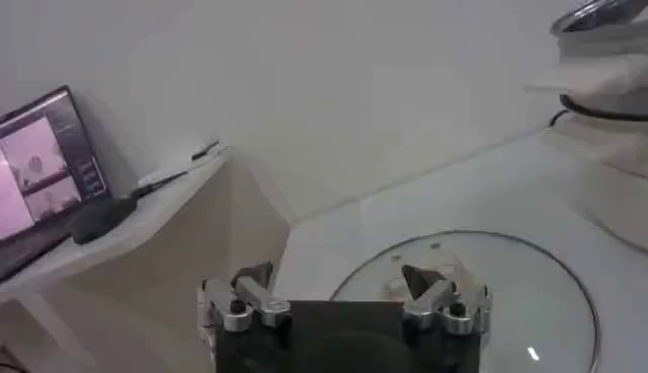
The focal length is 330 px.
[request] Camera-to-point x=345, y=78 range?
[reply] 62.4 cm
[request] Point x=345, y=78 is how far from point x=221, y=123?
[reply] 26.4 cm
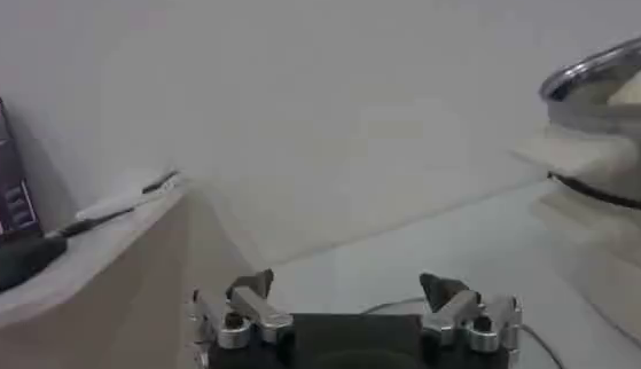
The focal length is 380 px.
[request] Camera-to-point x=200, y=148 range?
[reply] 66.6 cm
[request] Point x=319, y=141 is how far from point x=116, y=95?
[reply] 35.2 cm
